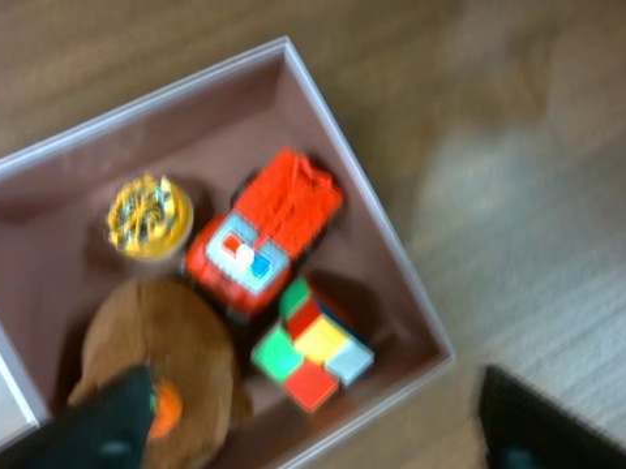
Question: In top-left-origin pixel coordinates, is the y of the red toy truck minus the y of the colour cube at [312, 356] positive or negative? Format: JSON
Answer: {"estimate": "negative"}

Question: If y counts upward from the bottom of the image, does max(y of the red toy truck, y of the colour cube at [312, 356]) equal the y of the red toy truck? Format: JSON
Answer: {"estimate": "yes"}

